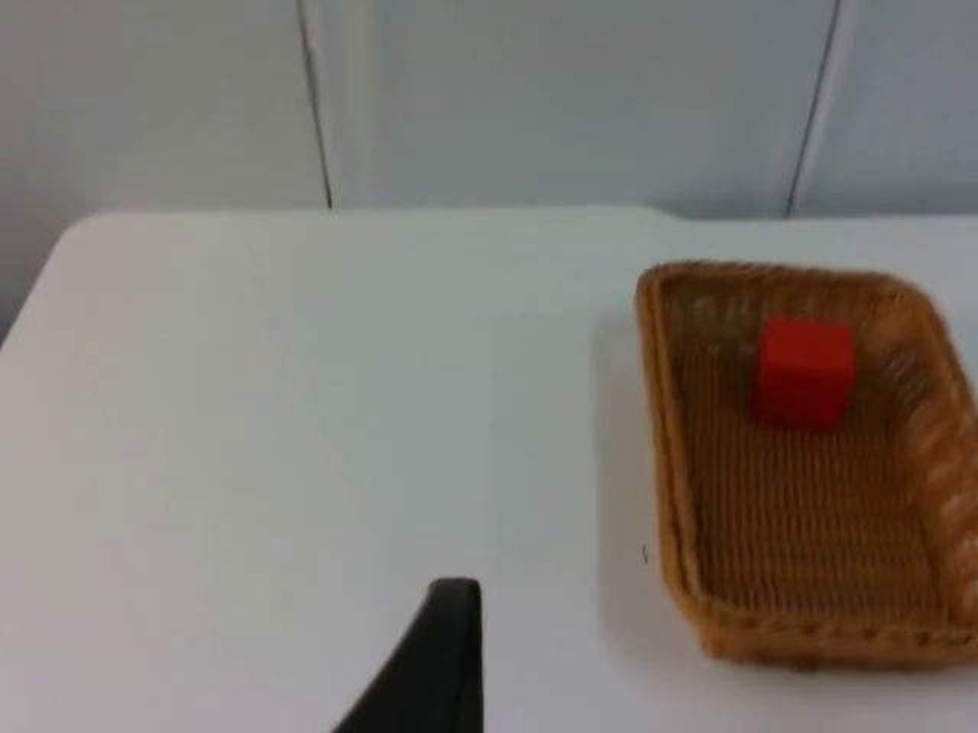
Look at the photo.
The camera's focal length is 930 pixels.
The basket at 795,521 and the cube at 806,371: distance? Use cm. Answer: That's roughly 8.9 centimetres.
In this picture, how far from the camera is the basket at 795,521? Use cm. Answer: The basket at 795,521 sits about 53.7 centimetres away.
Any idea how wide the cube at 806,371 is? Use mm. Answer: Close to 53 millimetres.
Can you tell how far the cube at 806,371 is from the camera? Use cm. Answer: Roughly 55.9 centimetres.
